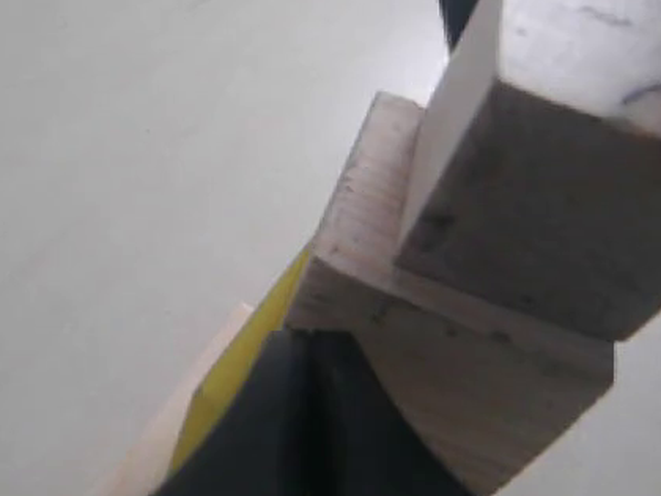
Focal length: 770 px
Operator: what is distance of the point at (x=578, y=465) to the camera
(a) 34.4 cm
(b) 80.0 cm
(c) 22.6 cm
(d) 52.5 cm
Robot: (a) 34.4 cm
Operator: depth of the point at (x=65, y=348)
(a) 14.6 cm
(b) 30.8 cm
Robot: (b) 30.8 cm
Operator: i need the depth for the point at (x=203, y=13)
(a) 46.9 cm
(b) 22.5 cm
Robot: (a) 46.9 cm
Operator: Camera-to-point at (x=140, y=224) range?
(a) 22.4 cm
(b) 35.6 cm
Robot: (b) 35.6 cm
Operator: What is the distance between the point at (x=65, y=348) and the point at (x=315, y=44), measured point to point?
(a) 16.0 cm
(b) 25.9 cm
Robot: (b) 25.9 cm
